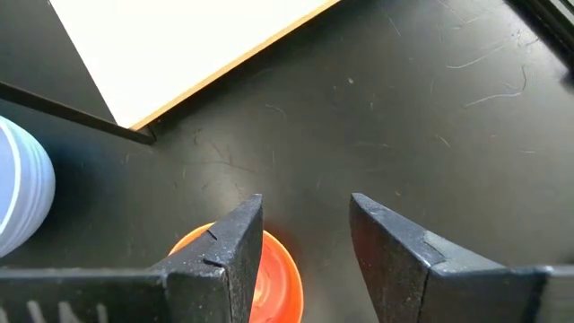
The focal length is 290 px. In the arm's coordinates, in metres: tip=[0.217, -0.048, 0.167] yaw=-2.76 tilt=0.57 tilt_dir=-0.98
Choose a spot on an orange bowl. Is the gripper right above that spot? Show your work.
Orange bowl: pixel (278, 295)
Going straight down, the gripper lands at: (319, 214)
Offset right in the image ~ -0.038 m
Offset up in the image ~ -0.073 m
Image right, in the arm's axes = (cos(yaw), sin(yaw)) = (cos(-2.76), sin(-2.76)) = (-0.928, -0.372)
Image up, in the arm's axes = (-sin(yaw), cos(yaw)) = (0.372, -0.928)
Move = offset right * image right + offset up * image up = -0.038 * (-0.928, -0.372) + (-0.073) * (0.372, -0.928) = (0.008, 0.082) m
New position = tip + move = (0.217, -0.048) + (0.008, 0.082) = (0.225, 0.034) m
Length of the move = sqrt(0.008**2 + 0.082**2) = 0.082 m
Lined up (within 0.02 m)? 0.082 >= 0.02, so no
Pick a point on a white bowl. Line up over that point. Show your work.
White bowl: pixel (27, 170)
Going straight down, the gripper lands at: (319, 214)
Offset right in the image ~ -0.237 m
Offset up in the image ~ 0.034 m
Image right, in the arm's axes = (cos(yaw), sin(yaw)) = (cos(-2.76), sin(-2.76)) = (-0.928, -0.372)
Image up, in the arm's axes = (-sin(yaw), cos(yaw)) = (0.372, -0.928)
Move = offset right * image right + offset up * image up = -0.237 * (-0.928, -0.372) + 0.034 * (0.372, -0.928) = (0.233, 0.057) m
New position = tip + move = (0.217, -0.048) + (0.233, 0.057) = (0.450, 0.009) m
Length of the move = sqrt(0.233**2 + 0.057**2) = 0.240 m
Already lined up (within 0.02 m)? 0.240 >= 0.02, so no
